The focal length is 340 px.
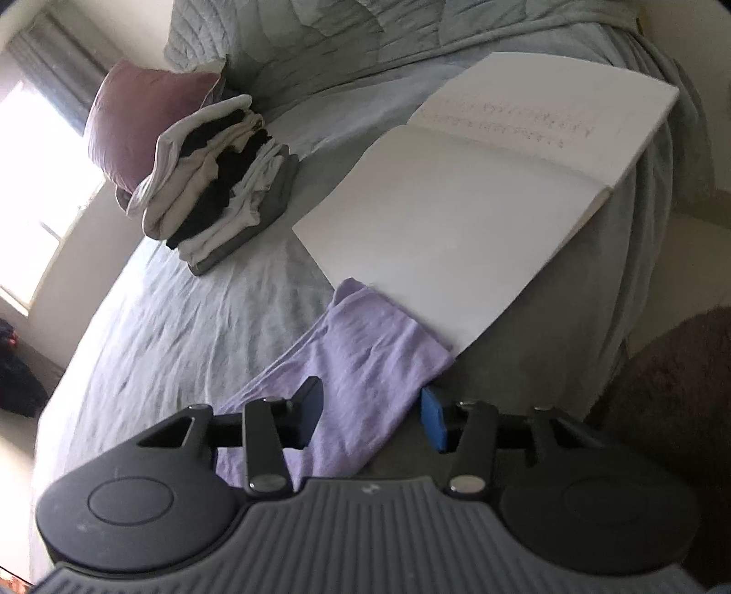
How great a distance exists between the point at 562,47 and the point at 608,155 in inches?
7.28

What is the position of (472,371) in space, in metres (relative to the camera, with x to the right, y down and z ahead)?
(0.049, 0.033, 0.154)

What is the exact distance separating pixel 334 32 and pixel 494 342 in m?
0.610

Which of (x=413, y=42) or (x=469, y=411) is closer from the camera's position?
(x=469, y=411)

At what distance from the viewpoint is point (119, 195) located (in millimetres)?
840

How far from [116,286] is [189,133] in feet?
4.107

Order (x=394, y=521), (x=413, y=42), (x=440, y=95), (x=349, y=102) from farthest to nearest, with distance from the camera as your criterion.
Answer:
(x=349, y=102), (x=413, y=42), (x=440, y=95), (x=394, y=521)

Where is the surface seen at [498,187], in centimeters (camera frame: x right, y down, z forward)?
(8.4, -7.5, 20.0)

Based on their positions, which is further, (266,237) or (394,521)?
(266,237)

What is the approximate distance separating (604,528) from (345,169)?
0.380 m

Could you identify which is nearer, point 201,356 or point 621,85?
point 621,85

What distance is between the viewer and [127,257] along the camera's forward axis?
2.070m

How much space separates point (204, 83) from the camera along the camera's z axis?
62.5 centimetres

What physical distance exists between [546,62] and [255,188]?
0.366 metres

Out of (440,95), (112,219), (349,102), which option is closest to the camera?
(440,95)

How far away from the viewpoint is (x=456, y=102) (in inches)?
11.13

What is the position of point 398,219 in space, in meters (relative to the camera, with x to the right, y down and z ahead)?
(0.022, -0.061, 0.242)

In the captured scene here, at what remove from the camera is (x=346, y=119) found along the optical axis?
0.453 m

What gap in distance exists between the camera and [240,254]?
0.418 m

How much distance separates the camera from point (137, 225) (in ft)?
6.734

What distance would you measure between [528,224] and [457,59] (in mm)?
318

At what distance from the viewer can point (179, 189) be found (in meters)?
0.365

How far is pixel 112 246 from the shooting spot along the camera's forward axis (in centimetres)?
199.3
